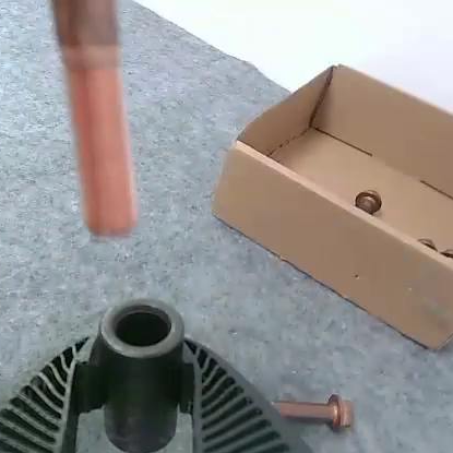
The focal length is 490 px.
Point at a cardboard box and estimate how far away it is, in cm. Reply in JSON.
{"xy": [348, 135], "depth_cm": 47.5}
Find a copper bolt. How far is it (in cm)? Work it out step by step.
Pixel: (368, 201)
Opposite edges: (357, 195), (380, 206)
Size in the image = sqrt((380 - 357)^2 + (206 - 195)^2) = 25 px
Physical size: about 2.0 cm
Distance = focal length * physical size / size in the image = 490 * 2.0 / 25 = 39.2 cm
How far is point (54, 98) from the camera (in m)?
0.450
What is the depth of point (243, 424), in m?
0.095
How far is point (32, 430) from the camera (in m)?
0.093
